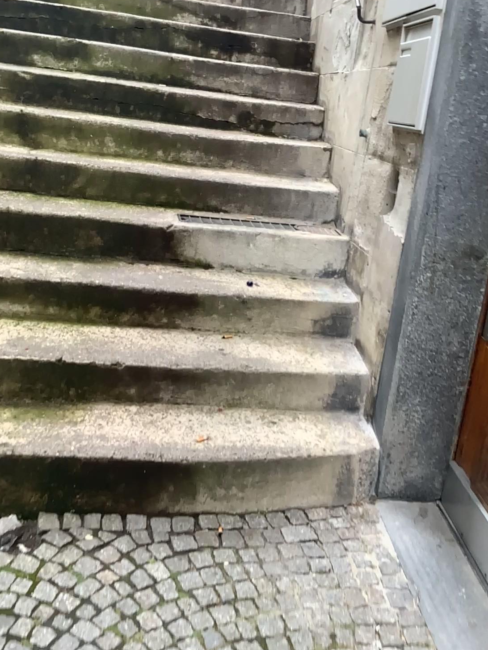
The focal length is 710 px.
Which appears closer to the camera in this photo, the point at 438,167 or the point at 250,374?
the point at 438,167

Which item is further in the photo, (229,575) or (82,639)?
(229,575)

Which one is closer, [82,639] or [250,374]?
[82,639]

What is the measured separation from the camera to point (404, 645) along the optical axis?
67.3 inches

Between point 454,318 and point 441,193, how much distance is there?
0.38m

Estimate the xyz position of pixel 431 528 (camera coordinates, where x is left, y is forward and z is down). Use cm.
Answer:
(-56, 217, 61)

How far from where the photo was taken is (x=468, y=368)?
221 cm

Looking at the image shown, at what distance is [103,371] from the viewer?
2314 mm

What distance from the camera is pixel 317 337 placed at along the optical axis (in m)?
2.61

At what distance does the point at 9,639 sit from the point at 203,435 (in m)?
0.78

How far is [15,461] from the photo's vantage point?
2.00 meters

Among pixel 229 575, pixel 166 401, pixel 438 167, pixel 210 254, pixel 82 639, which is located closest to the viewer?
pixel 82 639

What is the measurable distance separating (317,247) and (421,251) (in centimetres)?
81

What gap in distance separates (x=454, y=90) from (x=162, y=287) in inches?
47.3

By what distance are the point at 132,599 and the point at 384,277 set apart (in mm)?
1441

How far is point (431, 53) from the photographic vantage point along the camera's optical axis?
2.01m

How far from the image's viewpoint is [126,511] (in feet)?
6.77

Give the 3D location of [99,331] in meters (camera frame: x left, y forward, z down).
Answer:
(0.49, 2.40, 0.02)

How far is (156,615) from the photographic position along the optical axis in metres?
1.72

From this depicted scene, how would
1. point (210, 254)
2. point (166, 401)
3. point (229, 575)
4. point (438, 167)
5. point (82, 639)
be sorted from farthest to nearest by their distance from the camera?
1. point (210, 254)
2. point (166, 401)
3. point (438, 167)
4. point (229, 575)
5. point (82, 639)

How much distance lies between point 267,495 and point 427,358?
0.64 meters

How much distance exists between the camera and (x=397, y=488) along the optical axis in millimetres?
2317

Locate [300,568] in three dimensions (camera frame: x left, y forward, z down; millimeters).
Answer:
(-152, 1942, 653)
